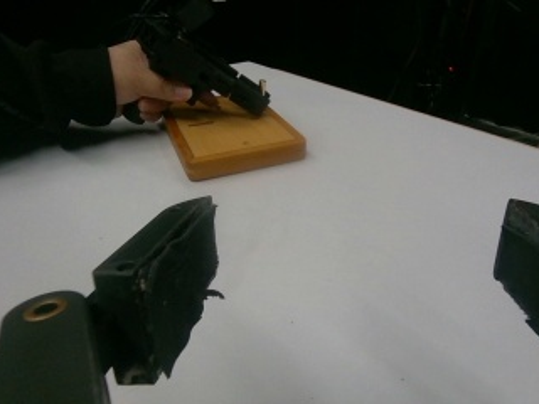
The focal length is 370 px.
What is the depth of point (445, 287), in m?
0.240
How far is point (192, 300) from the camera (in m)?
0.081
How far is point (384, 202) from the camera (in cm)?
32.1
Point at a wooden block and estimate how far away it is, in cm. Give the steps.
Location: (229, 142)
Opposite edges: (173, 145), (289, 123)
Size in pixels = √((289 - 173)² + (145 - 123)²) = 118 px
Real size ≈ 12.3 cm
Depth = focal length × real size / size in pixels = 370 × 12.3 / 118 = 38.6 cm
